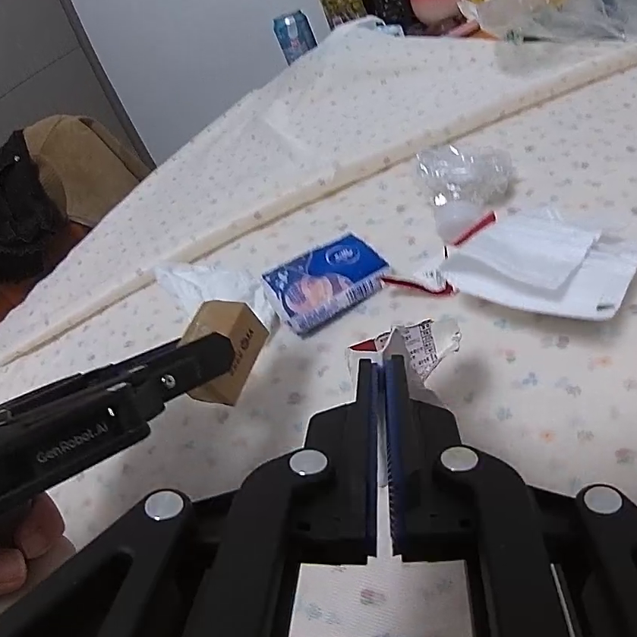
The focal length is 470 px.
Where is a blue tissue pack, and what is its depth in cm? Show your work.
Pixel: (335, 275)
Edge pixels: (277, 307), (380, 256)
Span in pixels = sqrt((380 - 277)^2 + (307 - 256)^2) = 115 px
True span: about 7.5 cm
Distance = focal length * true span / span in pixels = 470 * 7.5 / 115 = 30.7 cm
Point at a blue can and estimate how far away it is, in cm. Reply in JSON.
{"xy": [292, 28], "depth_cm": 77.1}
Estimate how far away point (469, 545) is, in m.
0.067
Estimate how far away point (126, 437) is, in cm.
12.8
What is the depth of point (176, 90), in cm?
156.7
